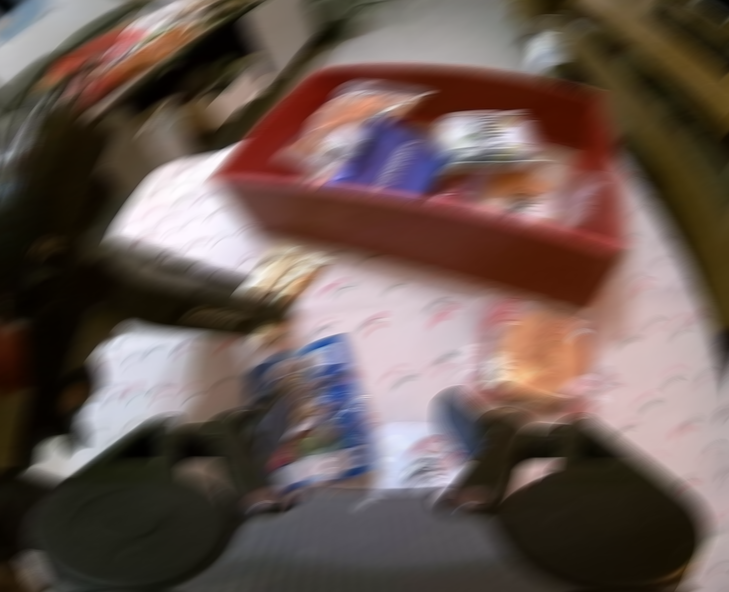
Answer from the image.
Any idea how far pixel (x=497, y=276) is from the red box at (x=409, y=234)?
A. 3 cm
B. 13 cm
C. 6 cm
C
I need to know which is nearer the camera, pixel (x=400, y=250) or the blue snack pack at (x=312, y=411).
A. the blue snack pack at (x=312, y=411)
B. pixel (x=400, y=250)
A
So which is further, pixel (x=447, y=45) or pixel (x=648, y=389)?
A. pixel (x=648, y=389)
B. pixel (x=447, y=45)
B
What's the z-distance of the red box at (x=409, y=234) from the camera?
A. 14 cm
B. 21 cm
B
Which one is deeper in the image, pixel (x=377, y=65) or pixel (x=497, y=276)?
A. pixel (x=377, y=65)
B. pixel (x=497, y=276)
A
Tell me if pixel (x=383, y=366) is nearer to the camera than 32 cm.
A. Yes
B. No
A
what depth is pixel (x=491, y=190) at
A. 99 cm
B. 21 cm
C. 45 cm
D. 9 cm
B
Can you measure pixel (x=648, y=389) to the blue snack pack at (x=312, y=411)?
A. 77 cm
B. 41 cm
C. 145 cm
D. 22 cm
D
